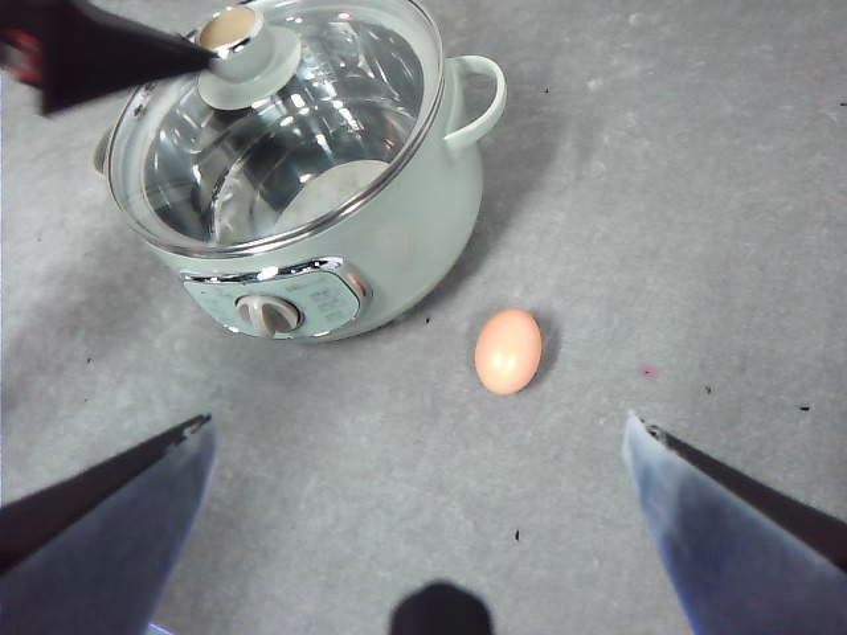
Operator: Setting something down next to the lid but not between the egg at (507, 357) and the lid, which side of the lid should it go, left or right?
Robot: left
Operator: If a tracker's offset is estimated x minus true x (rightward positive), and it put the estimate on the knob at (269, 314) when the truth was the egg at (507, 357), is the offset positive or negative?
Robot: negative
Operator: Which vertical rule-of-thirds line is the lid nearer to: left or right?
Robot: left
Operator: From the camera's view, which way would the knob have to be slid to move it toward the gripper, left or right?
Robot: right
